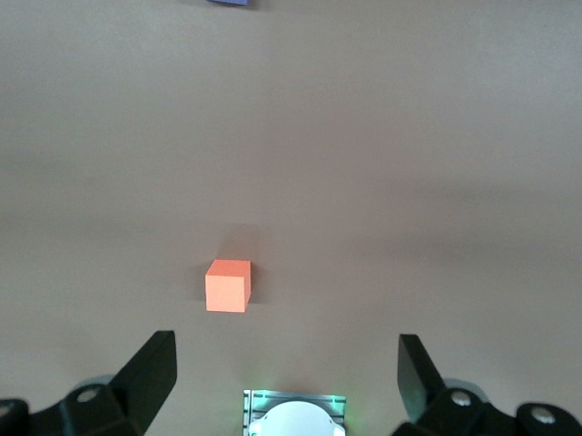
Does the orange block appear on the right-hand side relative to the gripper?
No.
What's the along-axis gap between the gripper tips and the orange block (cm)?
41.3 cm from the fingertips.
